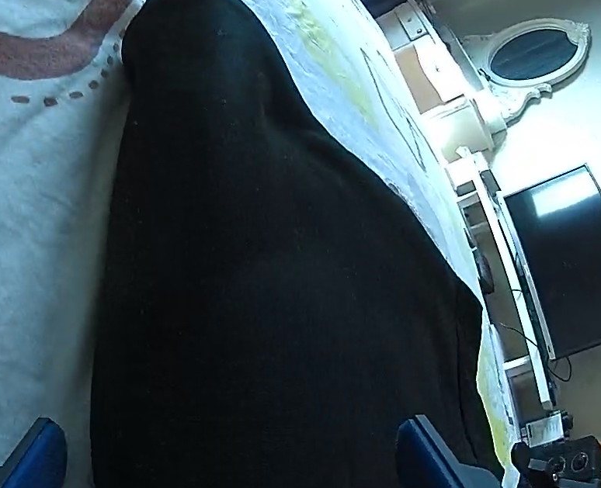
1. How far is it from the spot at pixel (x=144, y=152) over to the spot at pixel (x=509, y=275) in cm? Reply in plain English.
A string stretched from the spot at pixel (x=144, y=152) to the spot at pixel (x=509, y=275) would measure 198.3cm.
2. How far is it from the spot at pixel (x=416, y=50) over to the spot at pixel (x=592, y=271) in cm? Reply in plain English.
A string stretched from the spot at pixel (x=416, y=50) to the spot at pixel (x=592, y=271) would measure 161.2cm.
3. How far is it from the spot at pixel (x=196, y=60) over to the spot at pixel (x=175, y=464) in cm? Reply in plain English.
A string stretched from the spot at pixel (x=196, y=60) to the spot at pixel (x=175, y=464) would measure 13.8cm.
